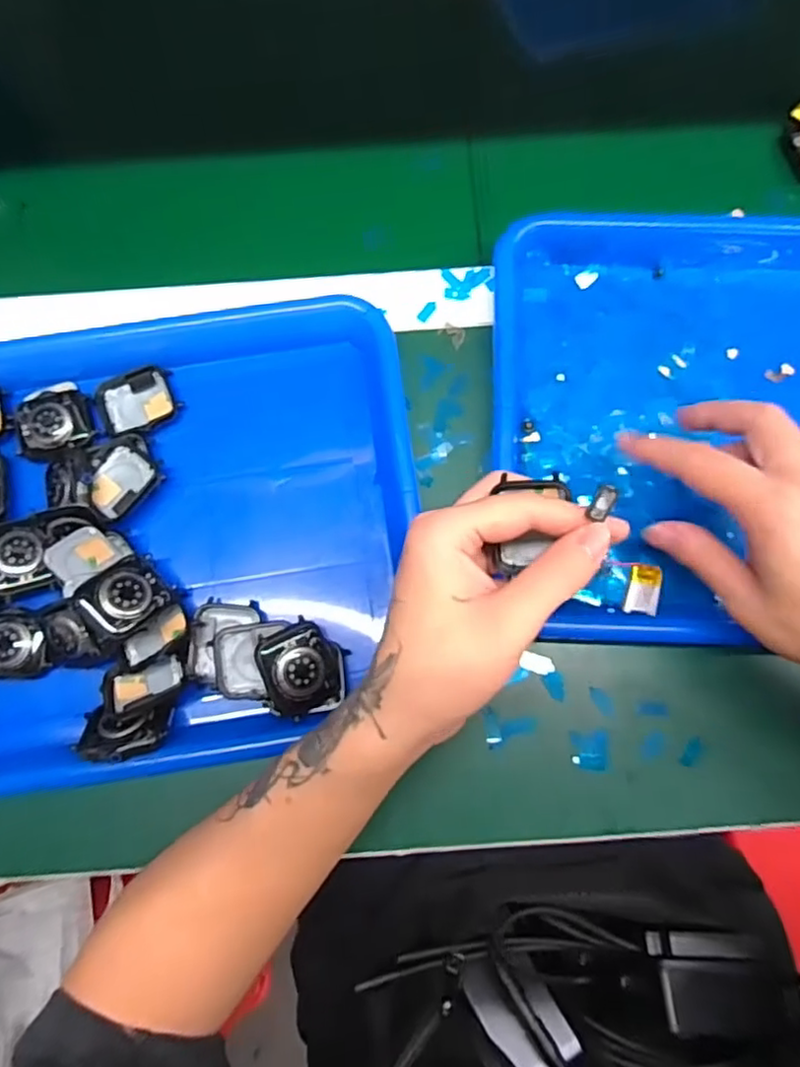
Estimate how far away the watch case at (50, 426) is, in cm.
38.1
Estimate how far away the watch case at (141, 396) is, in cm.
38.7
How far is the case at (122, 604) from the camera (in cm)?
33.3
